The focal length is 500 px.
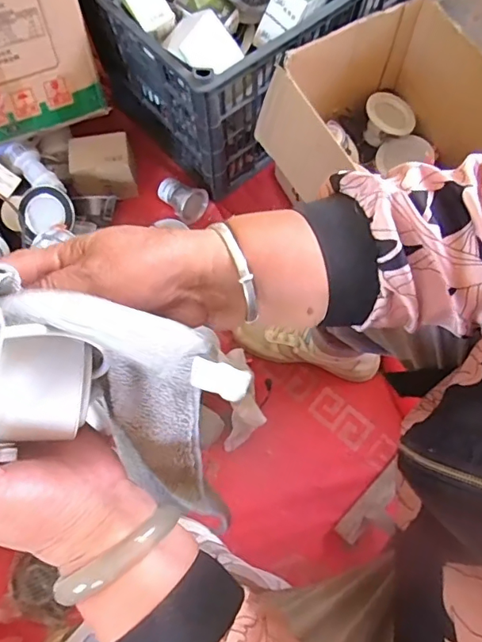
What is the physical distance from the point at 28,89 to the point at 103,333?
69.8 cm

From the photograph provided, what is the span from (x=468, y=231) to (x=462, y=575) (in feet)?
0.626

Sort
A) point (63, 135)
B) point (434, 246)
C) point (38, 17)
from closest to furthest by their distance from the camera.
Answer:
1. point (434, 246)
2. point (38, 17)
3. point (63, 135)

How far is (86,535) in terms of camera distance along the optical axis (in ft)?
0.829

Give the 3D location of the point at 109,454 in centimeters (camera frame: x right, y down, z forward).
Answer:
(-7.7, 7.8, 29.1)

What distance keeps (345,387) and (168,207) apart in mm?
459

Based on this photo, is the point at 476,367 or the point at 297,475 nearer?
the point at 476,367

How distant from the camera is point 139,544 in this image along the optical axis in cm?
26.5

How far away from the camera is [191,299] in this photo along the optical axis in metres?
0.282

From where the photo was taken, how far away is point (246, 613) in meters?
0.261

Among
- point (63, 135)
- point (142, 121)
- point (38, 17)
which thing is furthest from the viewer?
point (142, 121)

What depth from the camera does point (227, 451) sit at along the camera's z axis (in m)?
0.781

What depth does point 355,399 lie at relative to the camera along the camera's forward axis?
812mm

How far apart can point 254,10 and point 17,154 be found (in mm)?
451

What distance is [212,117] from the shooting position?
0.756 metres

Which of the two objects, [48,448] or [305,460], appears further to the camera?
[305,460]

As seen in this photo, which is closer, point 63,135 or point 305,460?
point 305,460

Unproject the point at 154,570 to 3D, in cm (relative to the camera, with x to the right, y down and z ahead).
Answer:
(-4.5, 12.9, 25.8)

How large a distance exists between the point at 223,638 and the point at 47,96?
0.801m

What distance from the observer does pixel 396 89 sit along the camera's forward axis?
0.907 metres

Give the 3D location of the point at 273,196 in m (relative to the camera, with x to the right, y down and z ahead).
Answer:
(0.064, -0.242, 0.967)

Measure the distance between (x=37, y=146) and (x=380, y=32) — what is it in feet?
2.019

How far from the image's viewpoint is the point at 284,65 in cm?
73.0
